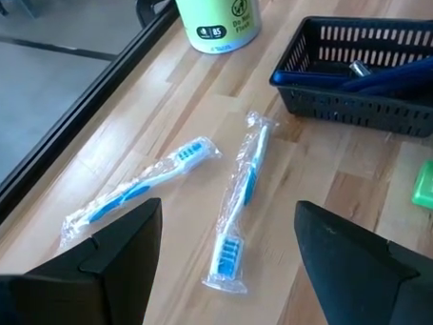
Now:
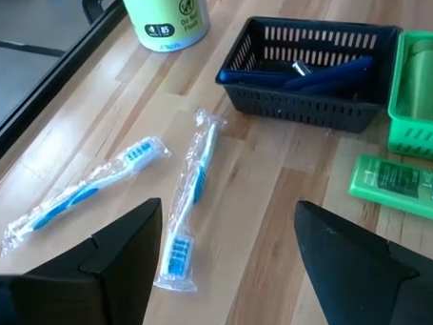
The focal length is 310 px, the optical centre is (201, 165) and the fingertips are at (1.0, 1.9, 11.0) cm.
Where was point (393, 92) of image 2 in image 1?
out of view
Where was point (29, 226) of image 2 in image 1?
[86, 219]
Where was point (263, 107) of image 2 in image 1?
[317, 109]
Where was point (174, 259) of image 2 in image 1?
[224, 260]
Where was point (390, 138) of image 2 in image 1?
out of view
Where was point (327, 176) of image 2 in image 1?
[387, 183]
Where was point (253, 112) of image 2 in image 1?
[307, 115]
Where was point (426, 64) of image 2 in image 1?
out of view
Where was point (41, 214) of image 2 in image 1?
[96, 209]
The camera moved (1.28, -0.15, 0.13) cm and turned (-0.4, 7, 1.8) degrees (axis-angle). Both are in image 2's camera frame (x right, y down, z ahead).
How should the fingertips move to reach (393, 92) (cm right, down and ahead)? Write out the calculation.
In image 1: out of view, so can't triangulate
Depth by eye ~ 25.2 cm
Right of the camera ~ 15.9 cm
Down from the camera ~ -6.0 cm
From the fingertips = (right, down, depth) - fingertips = (15.9, -6.0, 25.2) - (1.0, 1.9, 11.0) = (14.9, -7.9, 14.2) cm
If I closed now, would that point be between the fingertips? no
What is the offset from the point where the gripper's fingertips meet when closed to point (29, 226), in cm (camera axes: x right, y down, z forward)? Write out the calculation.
In image 1: (86, 219)
Lens distortion: small
With the camera's turn undone = (86, 219) rotated by (0.4, -7, -1.8) degrees = (43, 224)
Shift in x = 43 - 29 = 14 px
Pixels from centre = 43 - 201 = -158 px
Depth = (focal length * move right - pixels from centre * move ahead) / shift = (310 * 1.28 - (-158) * 0.13) / 14 = (396.8 - (-20.54)) / 14 = 417.34 / 14 = 29.8 cm
Right of the camera = (x - centre x) * depth / focal length = (29 - 201) * 29.8 / 310 = -16.5 cm
Down from the camera = (y - centre y) * depth / focal length = (226 - 165) * 29.8 / 310 = 5.9 cm
From the fingertips = (right, down, depth) - fingertips = (-16.5, 5.9, 29.8) - (1.0, 1.9, 11.0) = (-17.5, 4.0, 18.8) cm
If I closed now, would that point be between the fingertips? no
